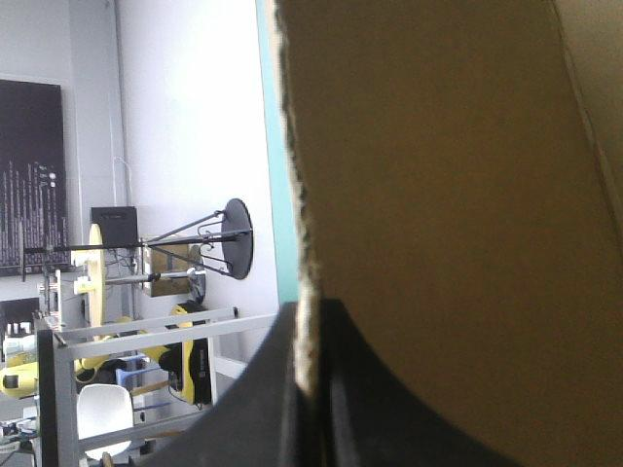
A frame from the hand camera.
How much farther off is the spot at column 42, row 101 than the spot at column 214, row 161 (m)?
1.69 metres
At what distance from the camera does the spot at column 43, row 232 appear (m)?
5.03 metres
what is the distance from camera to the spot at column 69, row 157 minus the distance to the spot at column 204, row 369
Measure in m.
1.89 metres
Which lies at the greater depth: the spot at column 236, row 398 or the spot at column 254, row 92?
the spot at column 254, row 92
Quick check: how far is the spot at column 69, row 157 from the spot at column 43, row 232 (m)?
0.86 metres
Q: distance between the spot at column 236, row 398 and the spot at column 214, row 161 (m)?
3.53 metres
